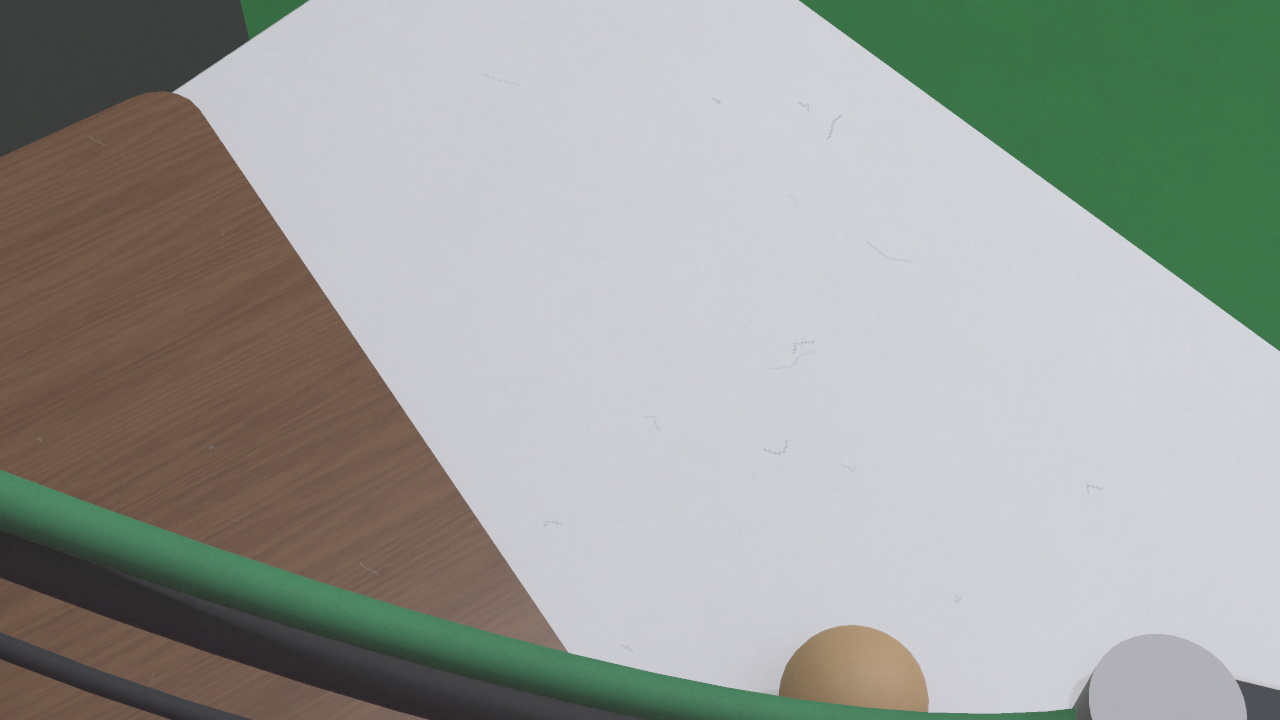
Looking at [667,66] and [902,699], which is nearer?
[902,699]

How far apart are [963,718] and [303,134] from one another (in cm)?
36.5

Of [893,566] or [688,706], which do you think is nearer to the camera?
[688,706]

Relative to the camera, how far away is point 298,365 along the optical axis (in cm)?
57.6

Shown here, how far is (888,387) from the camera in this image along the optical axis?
0.58 m

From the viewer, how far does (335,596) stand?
0.30 metres

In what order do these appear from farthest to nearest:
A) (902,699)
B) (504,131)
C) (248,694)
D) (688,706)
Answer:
(504,131)
(248,694)
(902,699)
(688,706)

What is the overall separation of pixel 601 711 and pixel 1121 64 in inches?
55.06

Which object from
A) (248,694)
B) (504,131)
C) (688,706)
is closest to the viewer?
(688,706)

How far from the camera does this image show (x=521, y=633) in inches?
20.89

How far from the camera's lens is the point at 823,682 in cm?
48.6

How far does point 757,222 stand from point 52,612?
0.809 feet

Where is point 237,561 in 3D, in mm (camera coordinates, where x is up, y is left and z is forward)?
(-31, 62, 291)

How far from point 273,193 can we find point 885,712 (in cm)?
34.3

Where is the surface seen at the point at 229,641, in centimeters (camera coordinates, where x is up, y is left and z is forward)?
(-4.5, 6.6, 30.3)

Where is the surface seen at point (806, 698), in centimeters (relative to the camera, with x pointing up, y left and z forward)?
(-8.8, -4.3, 48.8)

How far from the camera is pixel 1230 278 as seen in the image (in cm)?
151.5

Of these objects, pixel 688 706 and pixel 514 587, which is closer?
pixel 688 706

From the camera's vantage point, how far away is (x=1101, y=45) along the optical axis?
1642 mm

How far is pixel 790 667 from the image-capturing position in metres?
0.50

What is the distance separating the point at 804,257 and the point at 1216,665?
29.7 cm

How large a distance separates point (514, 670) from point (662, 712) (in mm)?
28

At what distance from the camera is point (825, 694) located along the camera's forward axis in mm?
485
